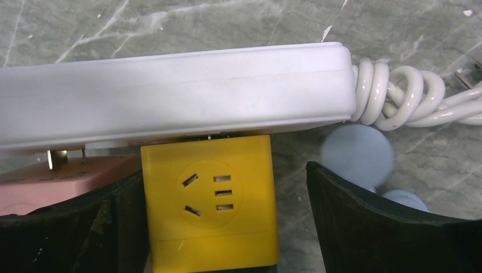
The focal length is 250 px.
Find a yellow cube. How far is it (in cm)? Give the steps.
Position in the image: (210, 183)
Endpoints: (147, 211), (274, 199)
Size in pixels = sqrt((274 - 147)**2 + (211 - 199)**2) = 128 px
Physical size ~ 5.4 cm
Distance from the camera = focal length * physical size / size in pixels = 250 * 5.4 / 128 = 10.5 cm
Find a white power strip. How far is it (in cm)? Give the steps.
Position in the image: (92, 104)
Endpoints: (172, 54), (179, 136)
Size in pixels = sqrt((179 - 172)**2 + (136 - 54)**2) = 82 px
Physical size ~ 3.1 cm
Distance from the camera = focal length * physical size / size in pixels = 250 * 3.1 / 82 = 9.5 cm
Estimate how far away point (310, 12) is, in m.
0.165
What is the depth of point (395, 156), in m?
0.162
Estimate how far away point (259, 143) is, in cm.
10.6
